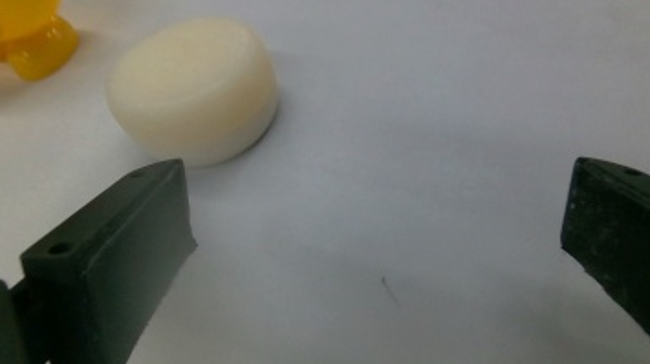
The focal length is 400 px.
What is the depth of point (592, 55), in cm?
17.3
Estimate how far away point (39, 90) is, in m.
0.222
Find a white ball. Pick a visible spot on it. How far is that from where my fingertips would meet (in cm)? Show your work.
Where the fingertips would meet: pixel (369, 171), depth ≈ 11.2 cm
White ball: pixel (191, 85), depth ≈ 14.5 cm
Forward = object depth - fingertip depth = 14.5 - 11.2 = 3.3 cm
Right of the fingertips ≈ -6.2 cm
Down from the fingertips ≈ -2.9 cm
Total distance = √(forward² + right² + down²) = √(3.3² + (-6.2)² + (-2.9)²) = 7.6 cm
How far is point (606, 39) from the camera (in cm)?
17.8
